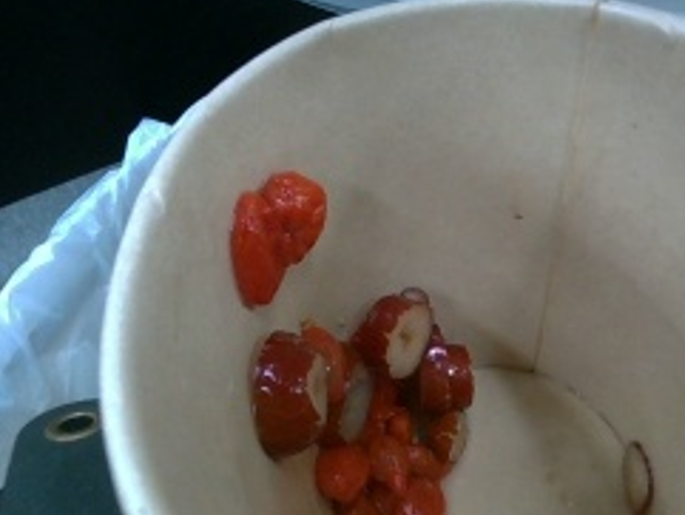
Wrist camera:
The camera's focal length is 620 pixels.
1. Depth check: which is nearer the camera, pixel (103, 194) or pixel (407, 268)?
Pixel (407, 268)
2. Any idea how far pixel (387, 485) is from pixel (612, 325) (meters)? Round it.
0.05 m
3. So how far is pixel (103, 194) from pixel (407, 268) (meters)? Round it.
0.11 m
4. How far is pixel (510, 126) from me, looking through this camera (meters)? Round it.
0.10 m
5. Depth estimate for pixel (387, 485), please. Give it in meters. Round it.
0.11 m
